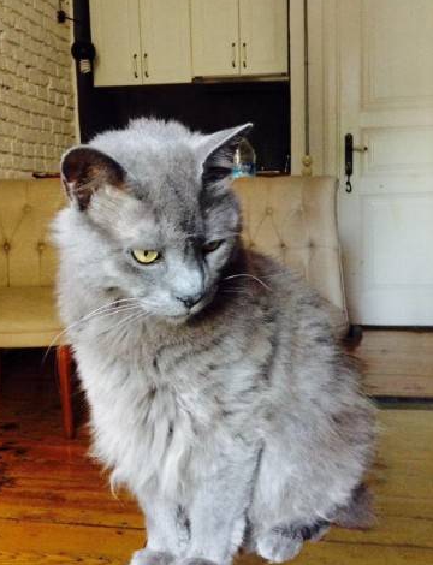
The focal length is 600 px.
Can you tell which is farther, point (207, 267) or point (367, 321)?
point (367, 321)

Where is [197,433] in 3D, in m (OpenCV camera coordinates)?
(-0.02, 0.20, 0.80)

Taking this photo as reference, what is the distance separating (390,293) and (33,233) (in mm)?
2142

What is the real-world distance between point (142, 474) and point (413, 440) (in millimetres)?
573

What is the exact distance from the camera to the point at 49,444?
7.20 ft

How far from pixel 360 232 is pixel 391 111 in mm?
738

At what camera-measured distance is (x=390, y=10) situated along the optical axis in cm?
342

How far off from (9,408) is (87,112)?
7.29 feet

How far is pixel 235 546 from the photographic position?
81 centimetres

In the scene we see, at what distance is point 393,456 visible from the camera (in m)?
1.12

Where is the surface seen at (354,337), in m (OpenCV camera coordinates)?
(0.58, 0.23, 2.53)

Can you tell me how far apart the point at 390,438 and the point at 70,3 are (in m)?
3.69

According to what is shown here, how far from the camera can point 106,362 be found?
0.84 metres

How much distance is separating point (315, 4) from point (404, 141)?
37.8 inches

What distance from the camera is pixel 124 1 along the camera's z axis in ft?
12.9

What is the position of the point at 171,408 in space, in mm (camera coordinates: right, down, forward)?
(-60, 168, 813)

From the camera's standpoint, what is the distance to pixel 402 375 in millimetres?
2708

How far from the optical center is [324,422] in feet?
2.95

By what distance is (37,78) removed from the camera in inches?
140

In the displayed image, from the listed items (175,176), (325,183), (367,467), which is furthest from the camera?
(325,183)

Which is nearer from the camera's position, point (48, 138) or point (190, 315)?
point (190, 315)

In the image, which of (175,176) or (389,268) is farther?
(389,268)

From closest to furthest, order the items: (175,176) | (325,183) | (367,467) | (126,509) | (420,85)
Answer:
(175,176)
(367,467)
(126,509)
(325,183)
(420,85)
